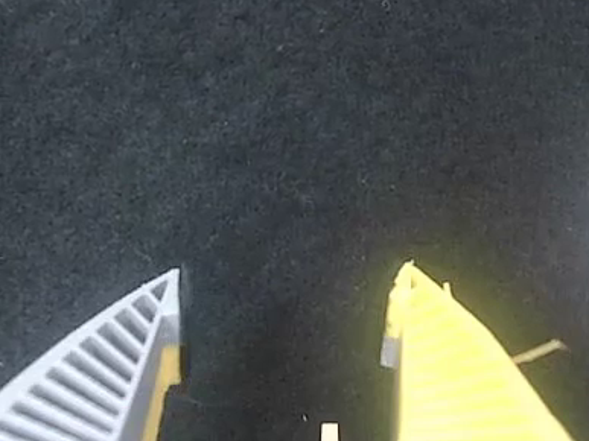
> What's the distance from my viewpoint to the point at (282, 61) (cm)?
It's 18.6 cm away.
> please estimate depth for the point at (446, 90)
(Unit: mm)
It's 195 mm away.
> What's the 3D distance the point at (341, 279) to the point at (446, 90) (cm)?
Roughly 6.2 cm in a straight line.
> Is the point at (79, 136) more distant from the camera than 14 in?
nope
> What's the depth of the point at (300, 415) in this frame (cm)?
Looks like 16.8 cm.
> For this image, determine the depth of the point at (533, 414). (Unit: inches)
It's roughly 3.9 in from the lens.
